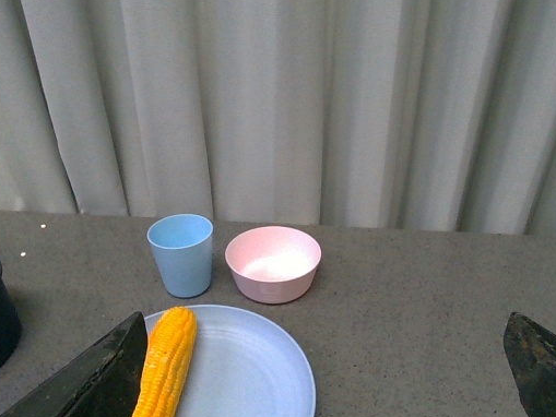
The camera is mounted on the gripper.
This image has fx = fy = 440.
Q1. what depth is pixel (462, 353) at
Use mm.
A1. It's about 450mm away.

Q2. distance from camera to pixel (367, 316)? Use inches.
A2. I'd estimate 19.8in.

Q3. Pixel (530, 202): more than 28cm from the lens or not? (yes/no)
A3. yes

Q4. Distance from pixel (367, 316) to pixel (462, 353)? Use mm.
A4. Roughly 108mm.

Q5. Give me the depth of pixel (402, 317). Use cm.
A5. Somewhere near 50.0cm.

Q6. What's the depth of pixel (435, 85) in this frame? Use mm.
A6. 608mm, roughly.

